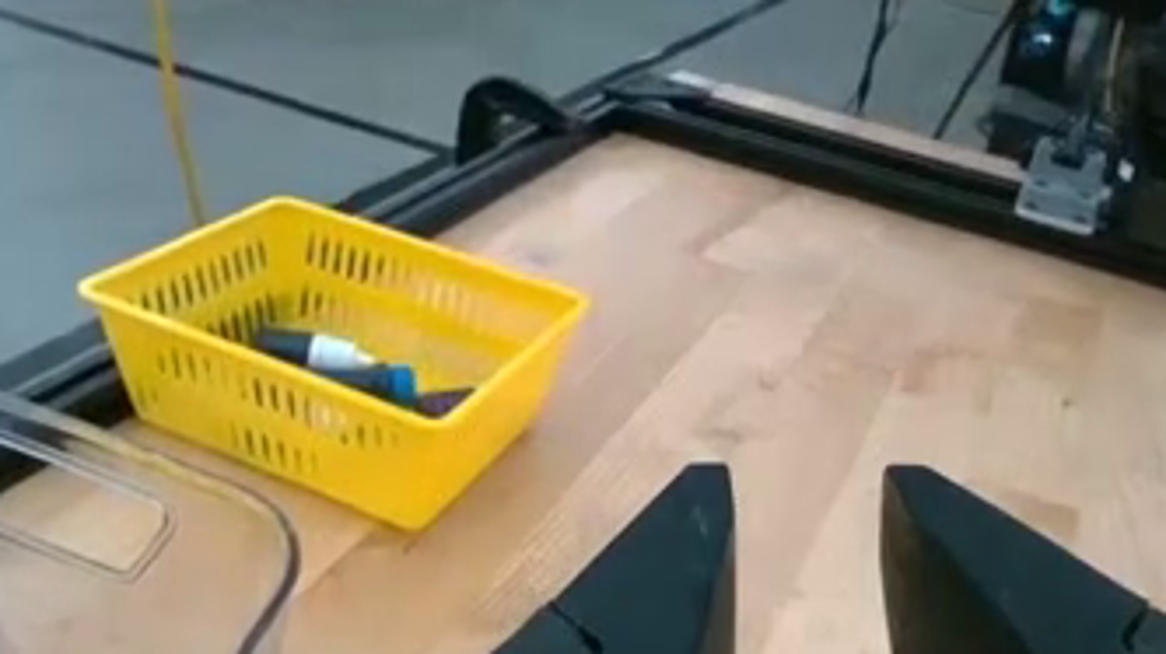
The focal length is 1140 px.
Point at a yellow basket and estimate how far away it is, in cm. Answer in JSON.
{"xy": [288, 264], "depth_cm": 48.5}
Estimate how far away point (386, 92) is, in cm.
319.1
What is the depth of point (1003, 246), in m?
0.725
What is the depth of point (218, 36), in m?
3.380
